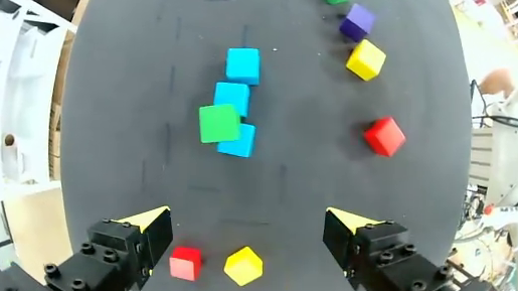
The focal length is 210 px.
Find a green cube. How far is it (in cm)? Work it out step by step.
Pixel: (218, 119)
Opposite edges: (200, 124), (239, 122)
Apparent size = √((239 − 200)² + (124 − 122)²) = 39 px
Actual size ≈ 3.2 cm
Depth = focal length × actual size ÷ apparent size = 210 × 3.2 ÷ 39 = 17.2 cm
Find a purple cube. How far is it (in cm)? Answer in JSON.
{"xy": [356, 25], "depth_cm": 18.9}
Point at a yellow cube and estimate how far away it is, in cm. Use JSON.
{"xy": [365, 62], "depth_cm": 18.6}
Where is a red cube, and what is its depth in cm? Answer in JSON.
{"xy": [385, 136], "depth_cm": 18.4}
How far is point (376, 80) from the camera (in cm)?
21.4
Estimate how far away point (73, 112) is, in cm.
24.2
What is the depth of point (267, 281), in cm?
21.7
